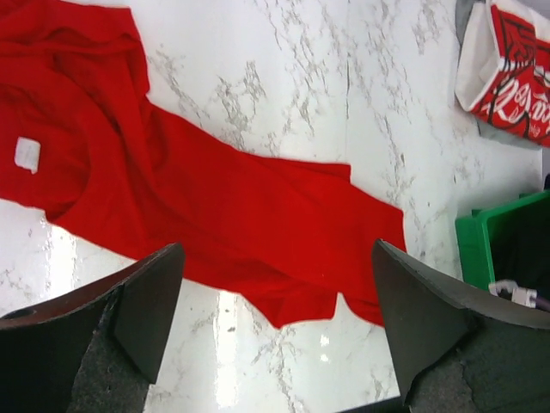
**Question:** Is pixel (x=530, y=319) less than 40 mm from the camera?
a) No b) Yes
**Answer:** a

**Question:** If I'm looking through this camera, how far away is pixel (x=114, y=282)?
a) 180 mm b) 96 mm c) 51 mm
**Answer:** b

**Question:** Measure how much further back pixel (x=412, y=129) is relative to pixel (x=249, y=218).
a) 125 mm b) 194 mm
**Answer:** a

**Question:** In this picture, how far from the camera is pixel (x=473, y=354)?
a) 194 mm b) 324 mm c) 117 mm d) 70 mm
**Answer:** d

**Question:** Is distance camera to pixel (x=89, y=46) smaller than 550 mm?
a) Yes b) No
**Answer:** a

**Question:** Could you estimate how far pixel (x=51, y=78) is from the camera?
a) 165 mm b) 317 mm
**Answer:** b

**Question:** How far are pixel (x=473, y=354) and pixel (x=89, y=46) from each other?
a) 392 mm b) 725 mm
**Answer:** a

